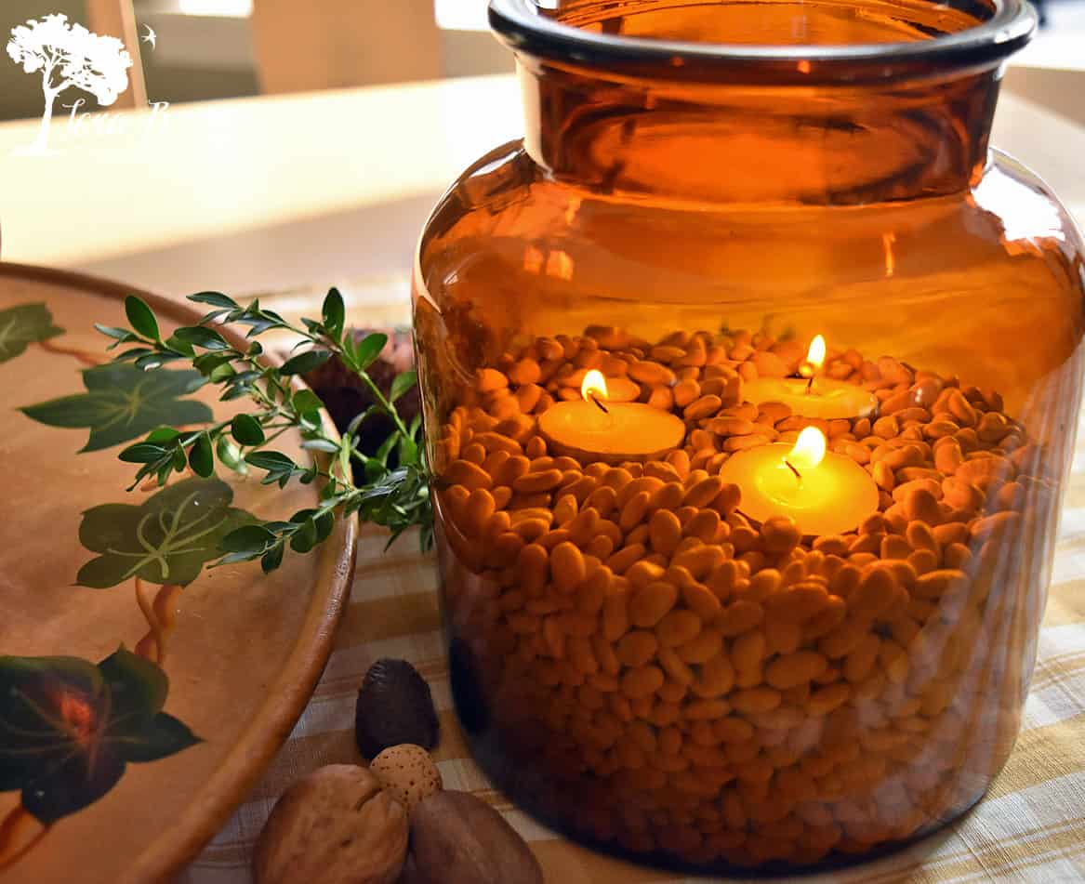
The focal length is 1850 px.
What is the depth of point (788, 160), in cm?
41.2
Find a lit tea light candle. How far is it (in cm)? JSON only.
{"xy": [803, 485], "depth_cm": 43.8}
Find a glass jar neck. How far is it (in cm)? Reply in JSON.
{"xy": [759, 137], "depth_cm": 41.0}
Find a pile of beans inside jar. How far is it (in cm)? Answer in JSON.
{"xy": [734, 609], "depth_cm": 42.3}
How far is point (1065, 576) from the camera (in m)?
0.576
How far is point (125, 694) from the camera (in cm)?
45.5
